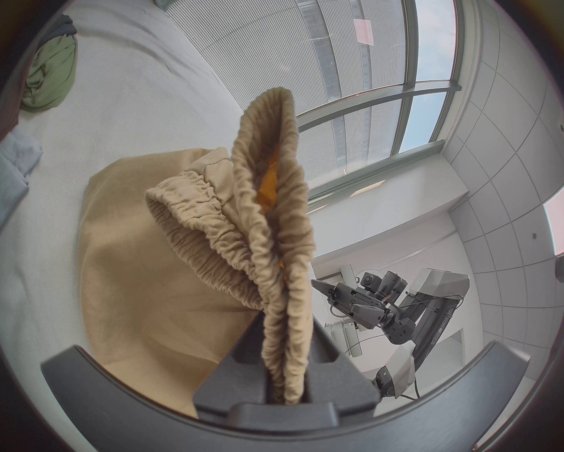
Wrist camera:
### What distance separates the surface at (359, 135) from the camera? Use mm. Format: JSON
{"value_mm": 1441}

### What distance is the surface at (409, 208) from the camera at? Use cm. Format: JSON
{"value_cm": 164.3}

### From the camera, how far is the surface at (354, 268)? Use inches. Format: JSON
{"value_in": 87.3}

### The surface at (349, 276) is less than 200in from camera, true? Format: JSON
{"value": true}

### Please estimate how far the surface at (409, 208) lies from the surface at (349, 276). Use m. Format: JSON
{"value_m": 1.284}

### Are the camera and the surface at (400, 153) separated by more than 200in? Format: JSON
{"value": false}

